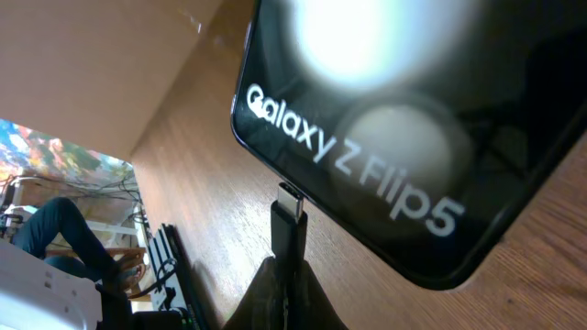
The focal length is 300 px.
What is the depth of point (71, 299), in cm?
26.8
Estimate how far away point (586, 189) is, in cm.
20.7
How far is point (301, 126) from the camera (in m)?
0.069
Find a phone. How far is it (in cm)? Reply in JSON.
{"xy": [410, 105], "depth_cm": 5.4}
